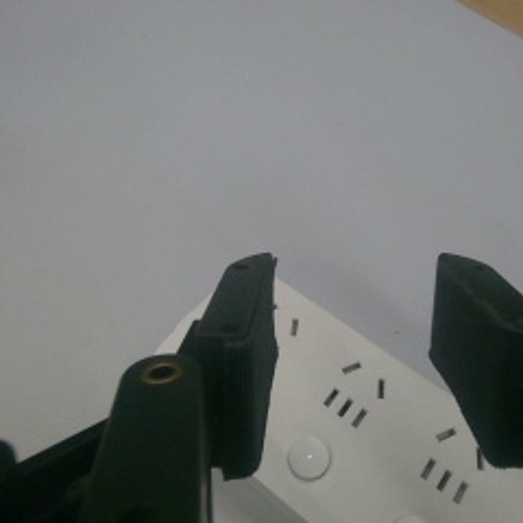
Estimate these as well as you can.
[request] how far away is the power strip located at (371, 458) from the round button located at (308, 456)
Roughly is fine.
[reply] Approx. 22 mm.
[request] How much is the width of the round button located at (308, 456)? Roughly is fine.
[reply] Approx. 15 mm.
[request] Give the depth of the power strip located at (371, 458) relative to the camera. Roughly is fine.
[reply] Approx. 166 mm.
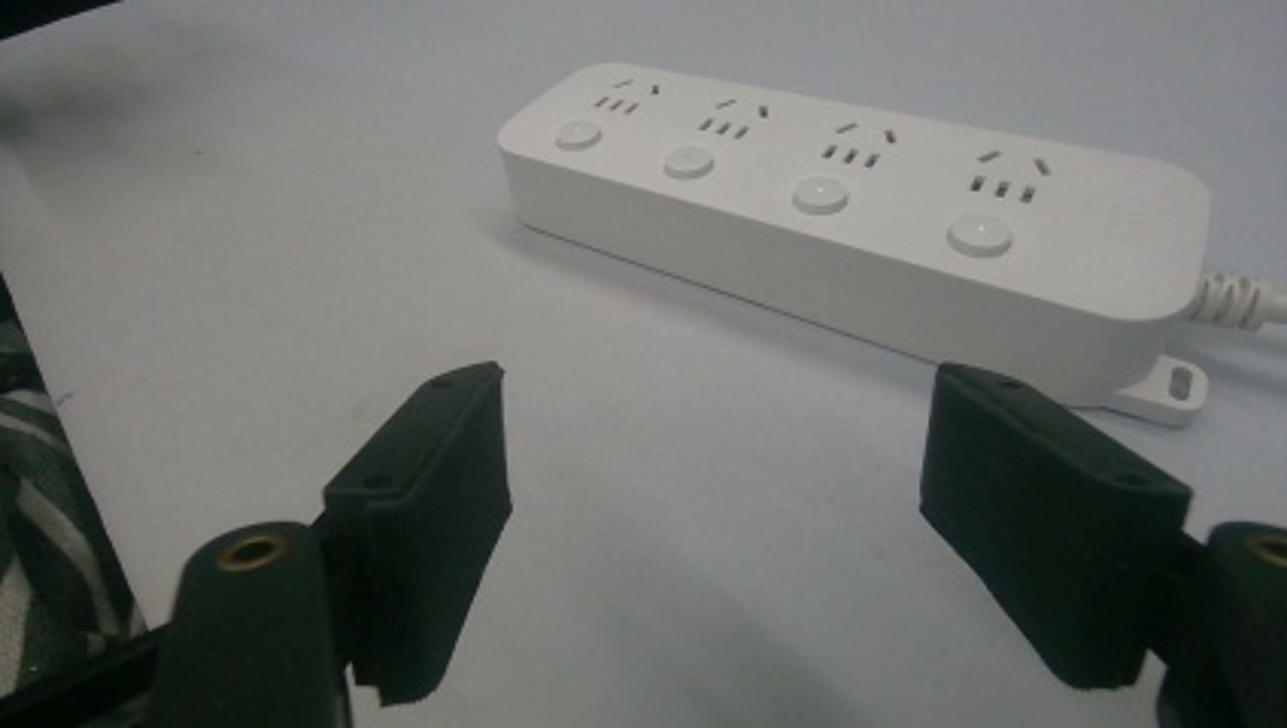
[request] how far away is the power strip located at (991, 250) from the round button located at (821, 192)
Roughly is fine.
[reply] Approx. 45 mm.
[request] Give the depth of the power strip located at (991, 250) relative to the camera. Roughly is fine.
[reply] Approx. 156 mm.
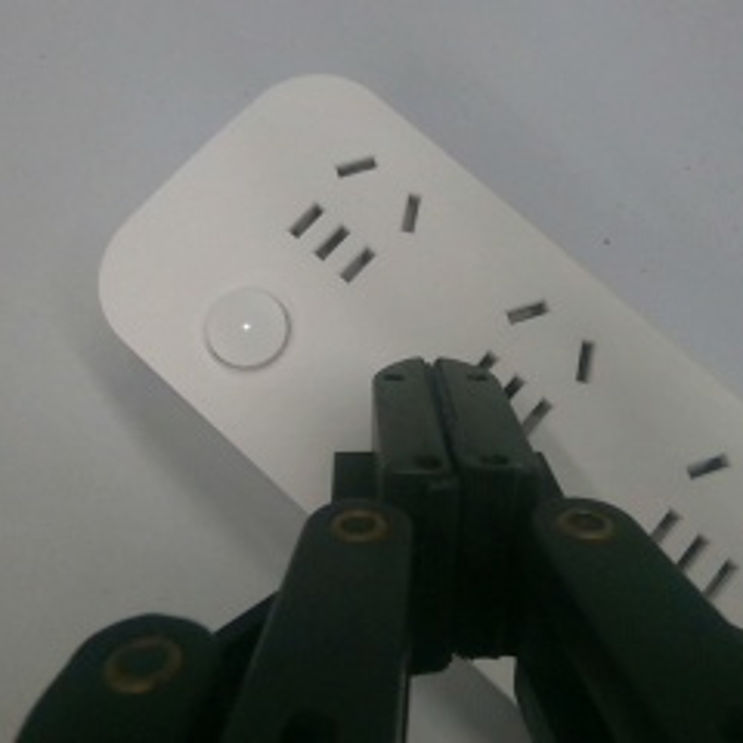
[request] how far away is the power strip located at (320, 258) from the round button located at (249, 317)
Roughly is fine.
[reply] Approx. 17 mm.
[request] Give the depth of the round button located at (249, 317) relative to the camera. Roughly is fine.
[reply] Approx. 118 mm.
